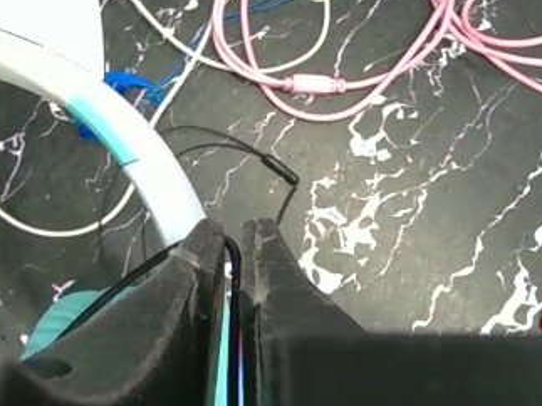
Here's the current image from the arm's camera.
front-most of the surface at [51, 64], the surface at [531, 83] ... The surface at [51, 64]
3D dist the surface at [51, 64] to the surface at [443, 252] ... 303 mm
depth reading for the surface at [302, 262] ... 431 mm
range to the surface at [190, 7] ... 433 mm
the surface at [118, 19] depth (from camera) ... 431 mm
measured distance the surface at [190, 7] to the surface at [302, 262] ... 167 mm
